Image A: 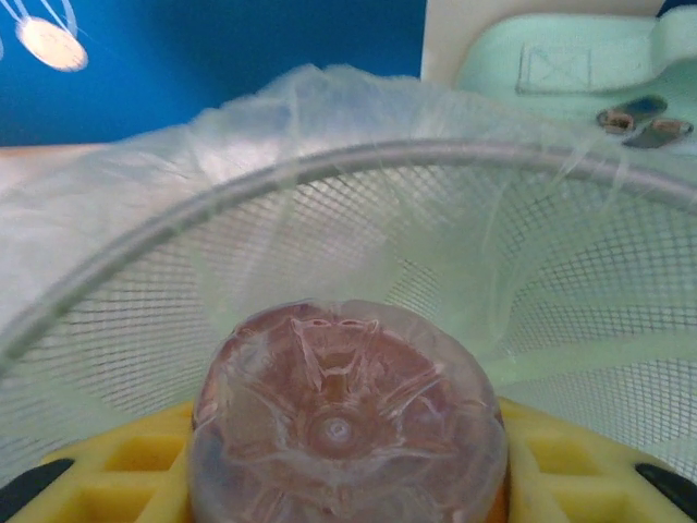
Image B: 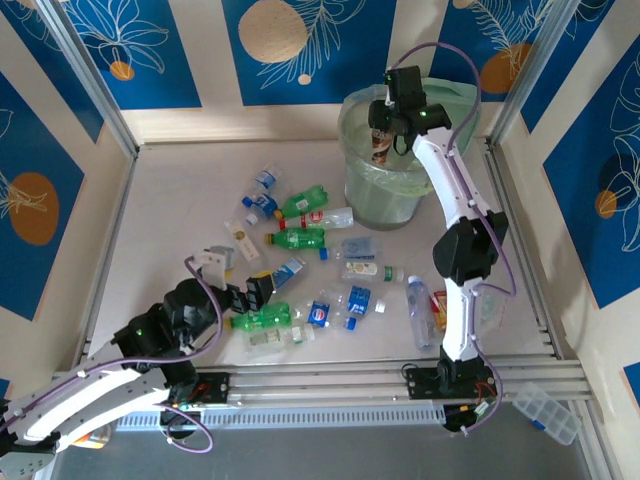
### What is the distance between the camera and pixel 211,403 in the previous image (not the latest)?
approximately 70 mm

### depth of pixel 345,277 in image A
approximately 152 mm

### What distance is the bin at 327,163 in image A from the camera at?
approximately 120 mm

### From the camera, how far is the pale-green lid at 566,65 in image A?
approximately 209 mm

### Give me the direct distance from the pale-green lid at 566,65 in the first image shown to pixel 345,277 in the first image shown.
approximately 159 mm

